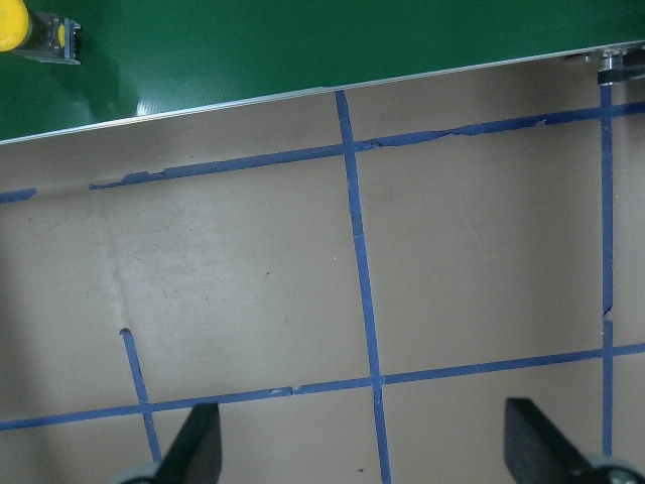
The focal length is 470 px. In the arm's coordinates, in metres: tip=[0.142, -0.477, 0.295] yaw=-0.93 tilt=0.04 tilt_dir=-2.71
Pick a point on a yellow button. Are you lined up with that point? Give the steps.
Yellow button: at (14, 15)
Going straight down, the gripper lands at: (342, 258)
Gap right in the image ~ -0.202 m
Gap up in the image ~ 0.183 m
Image right, in the arm's axes = (cos(yaw), sin(yaw)) = (cos(-0.93), sin(-0.93)) = (0.598, -0.802)
Image up, in the arm's axes = (-sin(yaw), cos(yaw)) = (0.802, 0.598)
Move = gap right * image right + gap up * image up = -0.202 * (0.598, -0.802) + 0.183 * (0.802, 0.598) = (0.026, 0.271) m
Goal = tip + move = (0.142, -0.477) + (0.026, 0.271) = (0.168, -0.206) m
Distance to move = sqrt(0.026**2 + 0.271**2) = 0.272 m
Lined up (within 0.02 m)? 0.272 >= 0.02, so no
